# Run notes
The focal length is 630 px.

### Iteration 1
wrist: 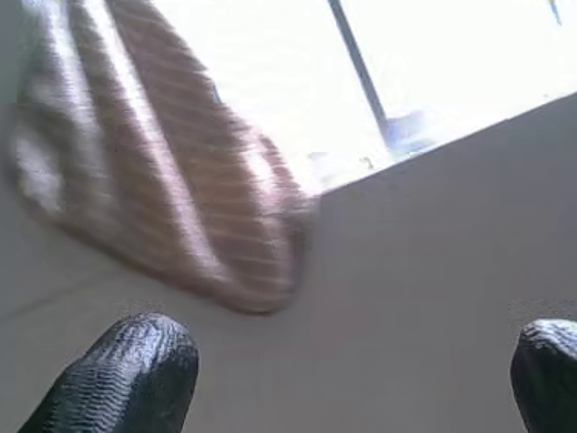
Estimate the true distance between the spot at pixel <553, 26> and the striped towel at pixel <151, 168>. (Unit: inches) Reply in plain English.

Just about 16.6 in.


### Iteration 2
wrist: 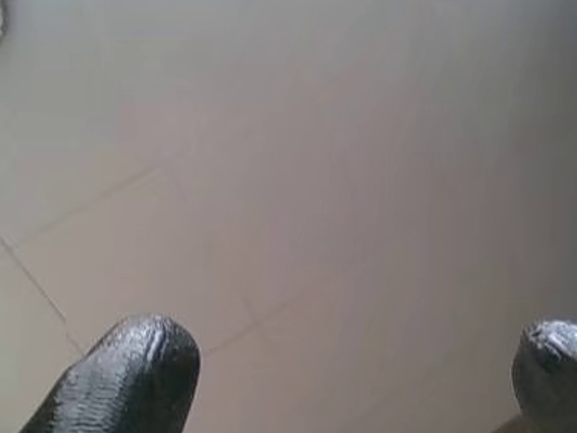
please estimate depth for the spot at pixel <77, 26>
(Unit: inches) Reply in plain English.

Looks like 24.6 in.

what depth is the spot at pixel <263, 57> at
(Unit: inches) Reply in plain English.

Estimated at 27.5 in.

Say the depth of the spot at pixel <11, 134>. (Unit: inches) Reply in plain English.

24.8 in from the camera.

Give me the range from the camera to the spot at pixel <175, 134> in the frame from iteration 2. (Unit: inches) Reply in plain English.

Looks like 26.9 in.

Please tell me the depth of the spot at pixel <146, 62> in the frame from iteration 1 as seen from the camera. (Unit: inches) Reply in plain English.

It's roughly 20.0 in from the lens.

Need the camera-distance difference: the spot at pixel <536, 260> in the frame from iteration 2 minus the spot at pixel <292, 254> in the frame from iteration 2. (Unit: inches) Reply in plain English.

It's 5.0 in farther away.

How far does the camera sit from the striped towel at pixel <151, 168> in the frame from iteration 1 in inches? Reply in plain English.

Close to 19.5 in.

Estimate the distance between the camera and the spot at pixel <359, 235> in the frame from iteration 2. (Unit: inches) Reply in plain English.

About 31.5 in from the camera.

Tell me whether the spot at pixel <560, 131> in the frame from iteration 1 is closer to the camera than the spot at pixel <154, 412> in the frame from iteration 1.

No.

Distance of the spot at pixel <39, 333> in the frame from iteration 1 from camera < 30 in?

Yes.

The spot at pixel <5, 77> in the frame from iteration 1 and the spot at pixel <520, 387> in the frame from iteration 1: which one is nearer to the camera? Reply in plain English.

the spot at pixel <520, 387> in the frame from iteration 1

